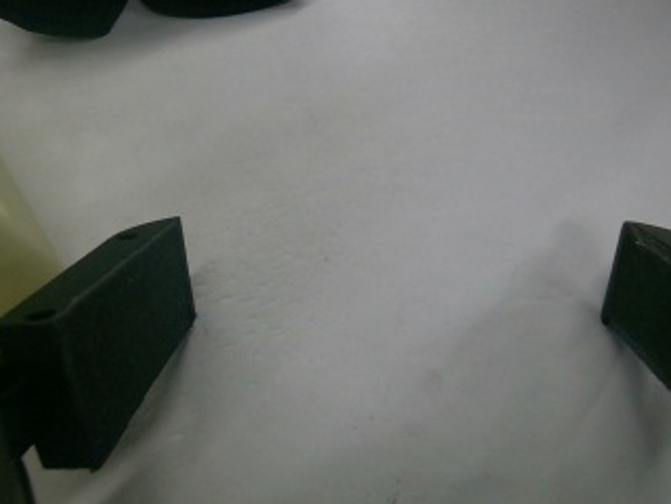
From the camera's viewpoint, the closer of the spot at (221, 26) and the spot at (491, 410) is the spot at (491, 410).
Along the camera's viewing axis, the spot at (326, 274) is 9.8 cm out.
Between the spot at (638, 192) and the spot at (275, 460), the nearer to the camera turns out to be the spot at (275, 460).
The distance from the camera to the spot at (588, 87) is 12.0 cm.
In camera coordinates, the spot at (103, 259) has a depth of 7.1 cm.
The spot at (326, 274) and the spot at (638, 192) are 7.8 cm apart.
